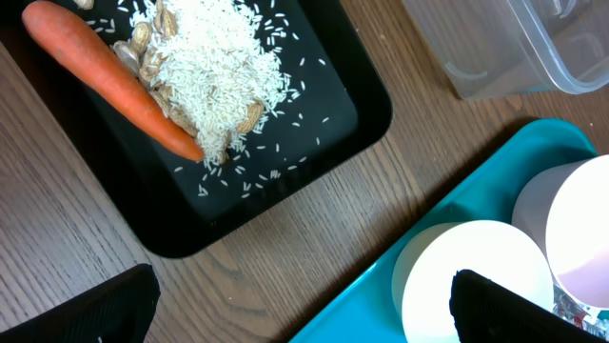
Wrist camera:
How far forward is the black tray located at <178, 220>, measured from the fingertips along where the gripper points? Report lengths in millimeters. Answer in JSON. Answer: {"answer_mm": 117}
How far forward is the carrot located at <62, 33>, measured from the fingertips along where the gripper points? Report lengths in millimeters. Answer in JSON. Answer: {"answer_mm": 130}
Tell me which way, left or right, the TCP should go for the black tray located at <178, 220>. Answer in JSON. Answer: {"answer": "left"}
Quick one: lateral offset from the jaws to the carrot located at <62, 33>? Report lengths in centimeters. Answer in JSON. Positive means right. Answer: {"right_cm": -14.6}
